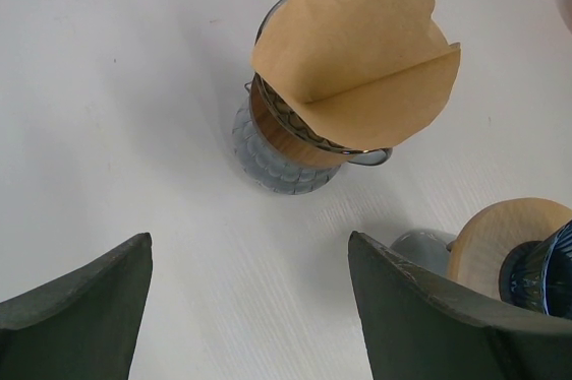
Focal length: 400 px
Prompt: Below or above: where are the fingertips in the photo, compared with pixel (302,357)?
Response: Above

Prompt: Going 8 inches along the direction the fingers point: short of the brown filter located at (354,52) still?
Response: No

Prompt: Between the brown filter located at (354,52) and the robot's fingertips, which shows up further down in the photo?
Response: The robot's fingertips

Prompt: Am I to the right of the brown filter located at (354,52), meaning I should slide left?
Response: No

